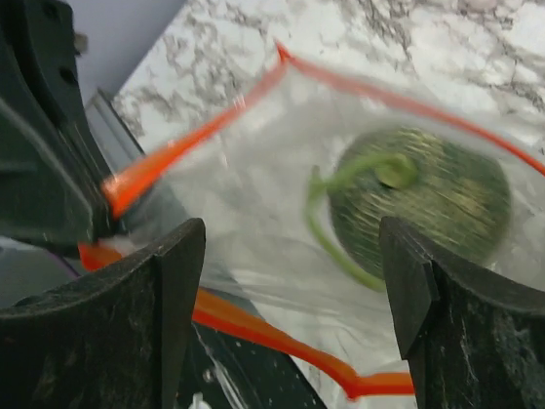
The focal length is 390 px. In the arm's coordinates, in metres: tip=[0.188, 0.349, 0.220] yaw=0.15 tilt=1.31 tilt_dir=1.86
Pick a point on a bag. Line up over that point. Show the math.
Bag: pixel (241, 224)
Spot straight below the gripper: (414, 280)
Gap right in the picture ≈ -0.170 m
Gap up in the picture ≈ 0.069 m
Picture right, in the arm's axes = (cos(yaw), sin(yaw)) = (cos(0.15), sin(0.15)) = (0.989, 0.149)
Picture up, in the arm's axes = (-sin(yaw), cos(yaw)) = (-0.149, 0.989)
Move = gap right · picture right + gap up · picture up = -0.170 · (0.989, 0.149) + 0.069 · (-0.149, 0.989) = (-0.178, 0.043) m
New position = tip + move = (0.188, 0.349) + (-0.178, 0.043) = (0.010, 0.392) m
Length of the move = √((-0.178)² + 0.043²) = 0.183 m
Lined up to begin with (within 0.02 m)? 0.183 ≥ 0.02, so no
